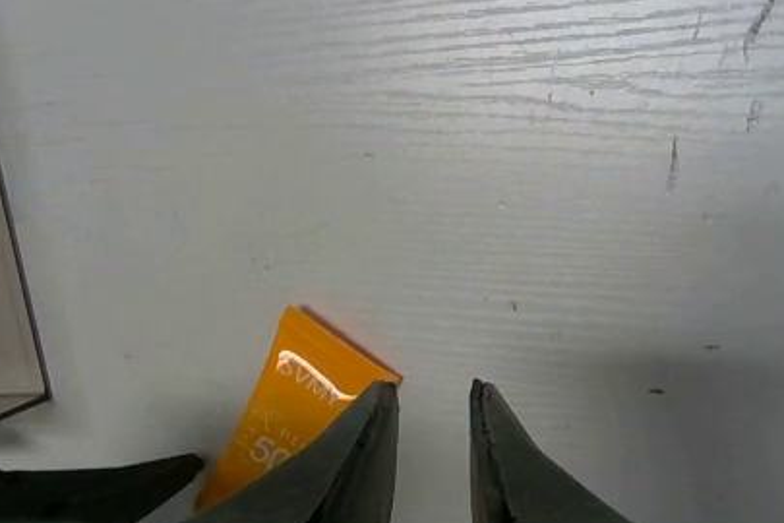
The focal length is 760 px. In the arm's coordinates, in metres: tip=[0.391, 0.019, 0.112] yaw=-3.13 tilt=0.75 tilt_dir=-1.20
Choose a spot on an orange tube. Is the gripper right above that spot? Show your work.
Orange tube: at (301, 392)
Spot straight below the gripper: (544, 312)
Offset right in the image ~ -0.081 m
Offset up in the image ~ -0.031 m
Image right, in the arm's axes = (cos(yaw), sin(yaw)) = (cos(-3.13), sin(-3.13)) = (-1.000, -0.012)
Image up, in the arm's axes = (-sin(yaw), cos(yaw)) = (0.012, -1.000)
Move = offset right * image right + offset up * image up = -0.081 * (-1.000, -0.012) + (-0.031) * (0.012, -1.000) = (0.081, 0.032) m
Goal = tip + move = (0.391, 0.019) + (0.081, 0.032) = (0.472, 0.051) m
Distance to move = sqrt(0.081**2 + 0.032**2) = 0.087 m
Lined up (within 0.02 m)? 0.087 >= 0.02, so no
